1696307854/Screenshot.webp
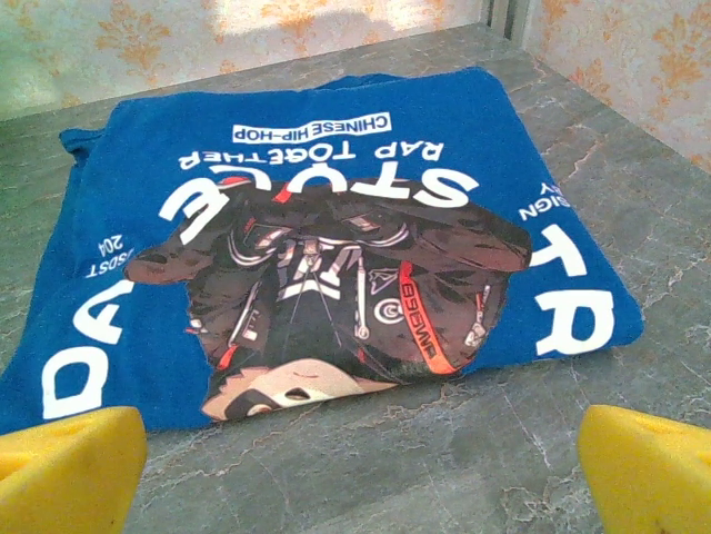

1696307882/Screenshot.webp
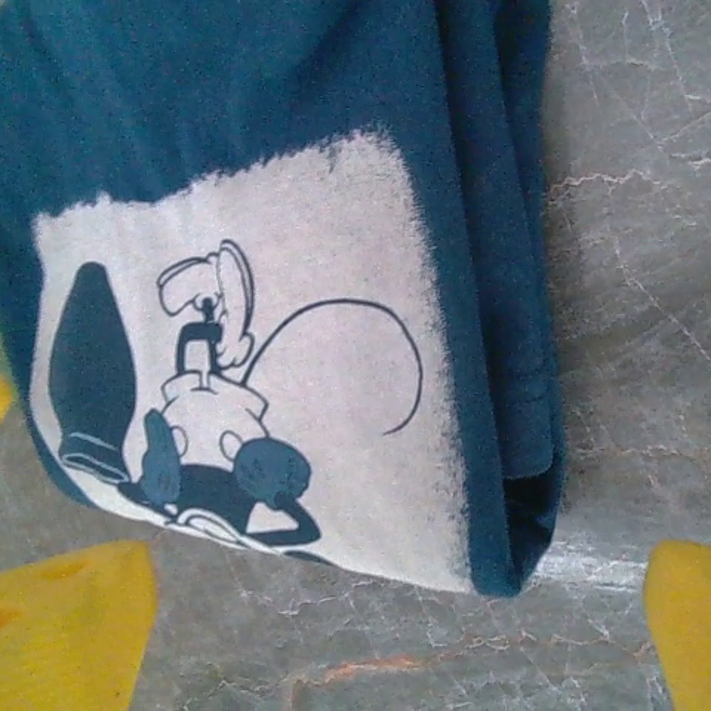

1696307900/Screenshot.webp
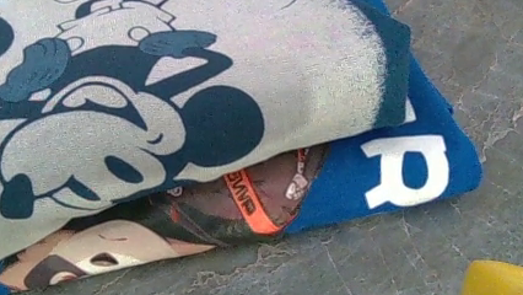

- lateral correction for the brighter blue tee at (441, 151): Right.
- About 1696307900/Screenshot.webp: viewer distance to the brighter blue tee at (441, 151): 16cm.
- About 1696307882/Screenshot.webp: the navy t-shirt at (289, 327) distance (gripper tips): 7cm.
